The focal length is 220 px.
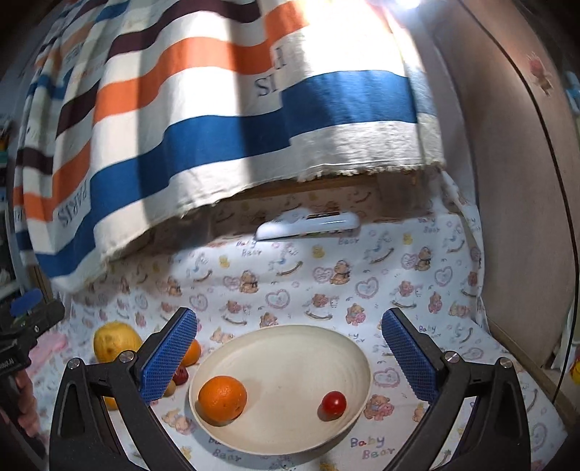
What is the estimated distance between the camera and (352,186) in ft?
1.32

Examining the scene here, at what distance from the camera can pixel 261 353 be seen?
27.0 cm

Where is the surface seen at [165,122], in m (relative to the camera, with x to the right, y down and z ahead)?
(-0.159, -0.155, 0.219)

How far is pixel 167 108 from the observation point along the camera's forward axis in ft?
0.69

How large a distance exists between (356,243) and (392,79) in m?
0.22

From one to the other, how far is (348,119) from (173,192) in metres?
0.22

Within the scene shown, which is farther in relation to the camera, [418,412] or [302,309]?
[302,309]

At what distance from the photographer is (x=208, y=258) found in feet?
1.02

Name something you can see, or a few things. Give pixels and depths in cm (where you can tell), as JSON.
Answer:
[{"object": "white cloth", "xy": [326, 275], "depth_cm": 30.5}, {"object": "cream plate", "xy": [308, 442]}]

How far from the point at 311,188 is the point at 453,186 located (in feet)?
0.86

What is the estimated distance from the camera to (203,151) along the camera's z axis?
0.23m

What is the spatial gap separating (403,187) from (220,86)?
297 millimetres

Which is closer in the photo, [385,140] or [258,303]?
[385,140]

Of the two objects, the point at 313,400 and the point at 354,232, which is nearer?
the point at 313,400

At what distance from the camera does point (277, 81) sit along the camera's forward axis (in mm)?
230

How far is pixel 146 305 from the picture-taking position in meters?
0.34

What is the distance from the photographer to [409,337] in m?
0.08

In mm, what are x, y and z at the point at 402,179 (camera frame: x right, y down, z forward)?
(161, -94, 281)
